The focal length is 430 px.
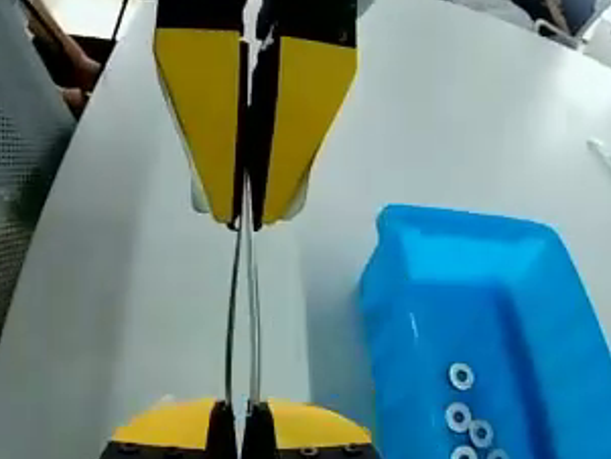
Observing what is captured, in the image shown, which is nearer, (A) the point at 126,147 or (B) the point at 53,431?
(B) the point at 53,431

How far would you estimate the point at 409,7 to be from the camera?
2.085ft

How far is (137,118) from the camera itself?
0.284 m

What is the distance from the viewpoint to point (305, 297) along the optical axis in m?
0.220

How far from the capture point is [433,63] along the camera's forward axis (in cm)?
47.8

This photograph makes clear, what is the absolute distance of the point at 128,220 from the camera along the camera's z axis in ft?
0.734

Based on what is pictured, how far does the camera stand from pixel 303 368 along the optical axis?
0.193m

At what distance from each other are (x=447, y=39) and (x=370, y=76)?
0.244 metres

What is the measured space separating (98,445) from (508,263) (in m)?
0.236

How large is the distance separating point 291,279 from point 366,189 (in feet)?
0.313

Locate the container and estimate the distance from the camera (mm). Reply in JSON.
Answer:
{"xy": [547, 321], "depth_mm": 217}

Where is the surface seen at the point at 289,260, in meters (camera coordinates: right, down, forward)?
(-0.009, 0.017, 0.234)

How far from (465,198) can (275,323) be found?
0.613ft

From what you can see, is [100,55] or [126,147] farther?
[100,55]

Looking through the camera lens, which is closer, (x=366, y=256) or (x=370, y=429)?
(x=370, y=429)

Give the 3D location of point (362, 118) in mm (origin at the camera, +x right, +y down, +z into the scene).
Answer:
(49, -92, 350)

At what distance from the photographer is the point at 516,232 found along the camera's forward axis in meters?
0.223

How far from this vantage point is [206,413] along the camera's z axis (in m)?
0.098
